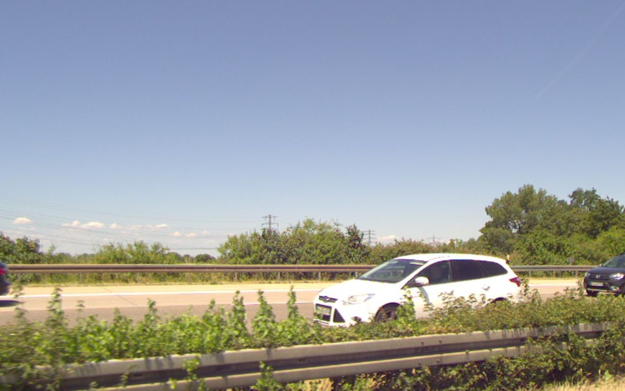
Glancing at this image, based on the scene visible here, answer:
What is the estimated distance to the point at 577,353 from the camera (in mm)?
6327

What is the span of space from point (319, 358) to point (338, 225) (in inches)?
1003

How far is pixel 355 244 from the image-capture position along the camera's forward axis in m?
30.2

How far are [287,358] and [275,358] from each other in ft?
0.36

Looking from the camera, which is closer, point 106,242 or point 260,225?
point 106,242

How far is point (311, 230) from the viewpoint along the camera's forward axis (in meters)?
30.1

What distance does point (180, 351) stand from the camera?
13.8 feet

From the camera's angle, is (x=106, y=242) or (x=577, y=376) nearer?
(x=577, y=376)

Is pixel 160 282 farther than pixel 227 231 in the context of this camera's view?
No

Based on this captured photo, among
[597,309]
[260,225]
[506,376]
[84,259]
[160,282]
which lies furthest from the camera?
[260,225]

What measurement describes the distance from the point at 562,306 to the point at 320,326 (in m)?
3.06

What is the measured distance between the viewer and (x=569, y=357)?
665cm

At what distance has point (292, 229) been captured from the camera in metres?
29.4

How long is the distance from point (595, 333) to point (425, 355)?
255cm

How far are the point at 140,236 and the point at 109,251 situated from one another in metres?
1.61

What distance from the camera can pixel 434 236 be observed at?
34040mm

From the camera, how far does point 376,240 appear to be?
32.1 metres

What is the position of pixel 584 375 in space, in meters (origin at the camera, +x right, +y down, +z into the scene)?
(3.20, 2.03, 6.42)

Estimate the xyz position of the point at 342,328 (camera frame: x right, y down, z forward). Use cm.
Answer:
(28, 116, 510)

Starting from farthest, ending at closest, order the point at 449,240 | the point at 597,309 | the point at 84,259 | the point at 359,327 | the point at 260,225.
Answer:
1. the point at 449,240
2. the point at 260,225
3. the point at 84,259
4. the point at 597,309
5. the point at 359,327

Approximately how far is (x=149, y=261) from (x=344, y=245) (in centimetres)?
1095

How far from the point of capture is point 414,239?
107 feet

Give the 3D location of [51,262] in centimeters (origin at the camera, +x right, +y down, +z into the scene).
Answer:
(-640, 159, 1422)
